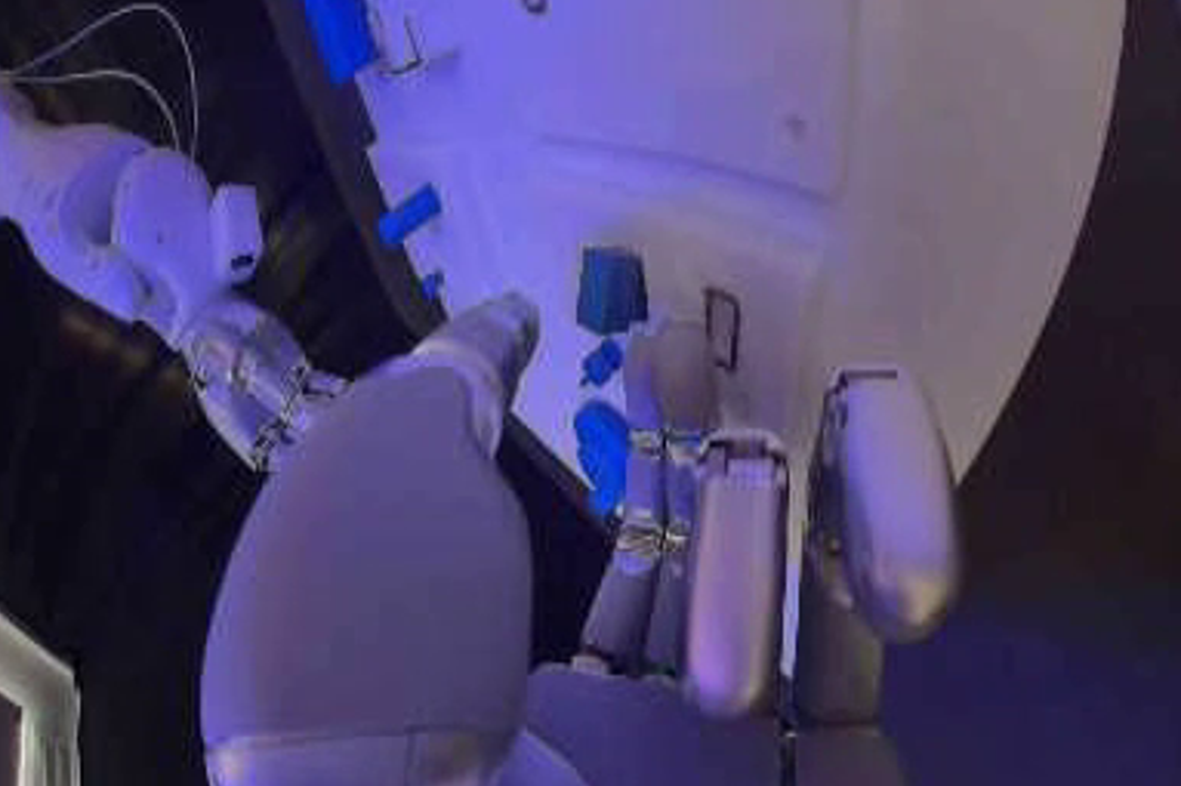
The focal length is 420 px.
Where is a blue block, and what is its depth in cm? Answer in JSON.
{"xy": [612, 288], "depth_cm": 12.9}
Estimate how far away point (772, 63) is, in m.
0.066
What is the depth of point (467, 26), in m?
0.136
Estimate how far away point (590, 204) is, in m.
0.142
